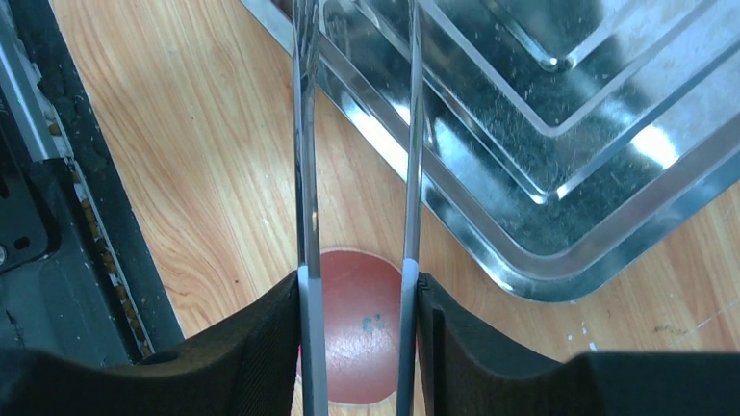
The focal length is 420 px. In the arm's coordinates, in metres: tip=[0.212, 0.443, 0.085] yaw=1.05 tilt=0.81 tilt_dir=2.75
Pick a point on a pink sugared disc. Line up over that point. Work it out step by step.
Pink sugared disc: pixel (360, 276)
Going straight down, the gripper lands at: (385, 257)
Error right in the picture ~ -0.014 m
Error up in the picture ~ -0.010 m
Picture right, in the arm's axes = (cos(yaw), sin(yaw)) = (cos(1.05), sin(1.05)) = (0.498, 0.867)
Picture up, in the arm's axes = (-sin(yaw), cos(yaw)) = (-0.867, 0.498)
Move = error right * picture right + error up * picture up = -0.014 * (0.498, 0.867) + (-0.010) * (-0.867, 0.498) = (0.002, -0.017) m
Target = tip + move = (0.212, 0.443) + (0.002, -0.017) = (0.214, 0.426) m
Distance to move = sqrt(0.002**2 + (-0.017)**2) = 0.017 m
Lined up before the move (within 0.02 m)? 0.017 < 0.02, so yes
